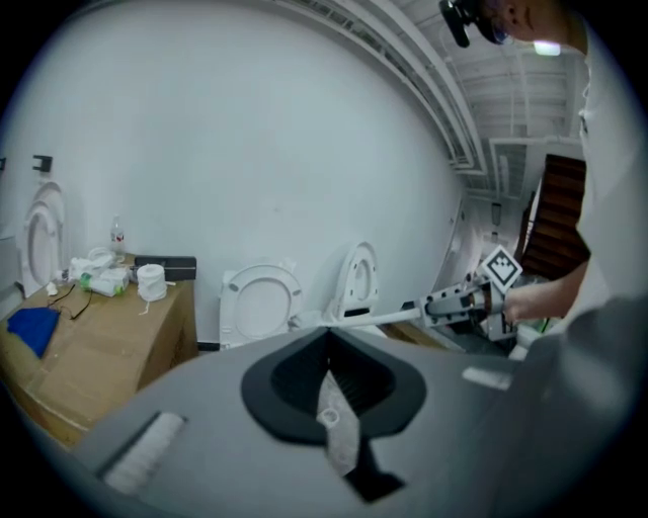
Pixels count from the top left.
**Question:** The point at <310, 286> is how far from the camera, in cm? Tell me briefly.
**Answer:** The point at <310, 286> has a depth from the camera of 111.5 centimetres.

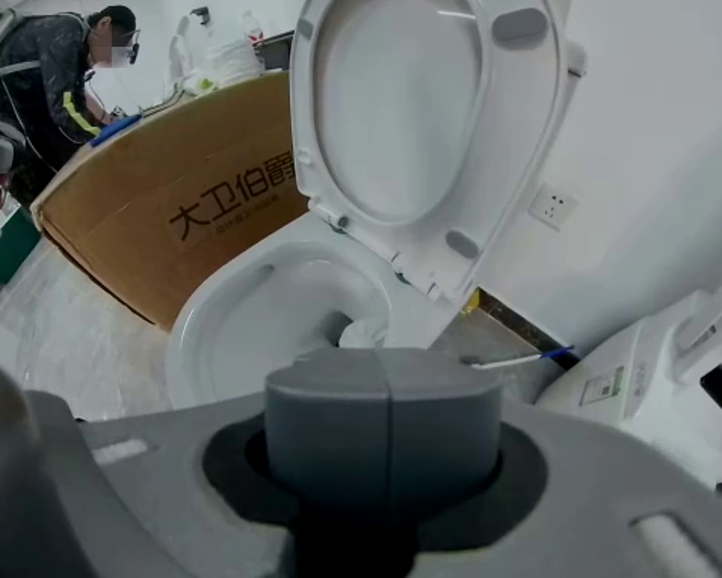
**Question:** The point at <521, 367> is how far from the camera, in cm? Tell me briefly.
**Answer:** The point at <521, 367> has a depth from the camera of 63.4 centimetres.

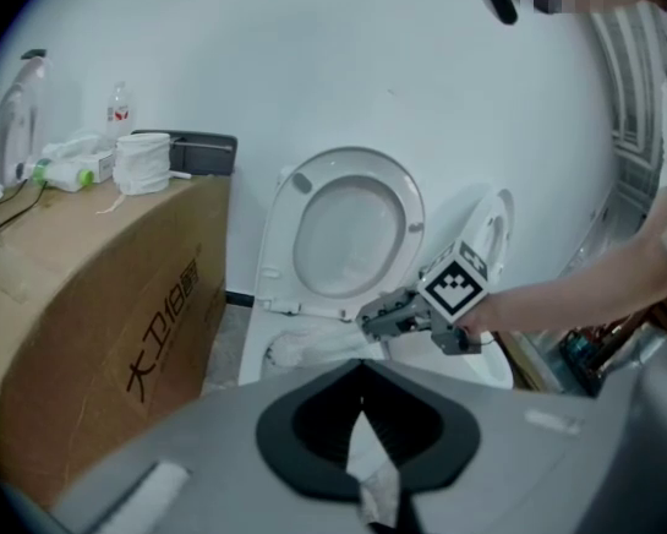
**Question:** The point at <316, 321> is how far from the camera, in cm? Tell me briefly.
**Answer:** The point at <316, 321> has a depth from the camera of 51.3 centimetres.

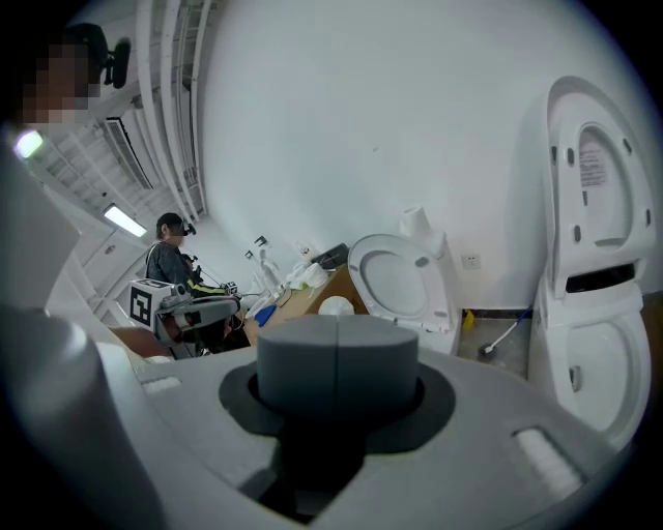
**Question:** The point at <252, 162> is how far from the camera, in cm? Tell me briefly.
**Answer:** The point at <252, 162> has a depth from the camera of 105.0 centimetres.

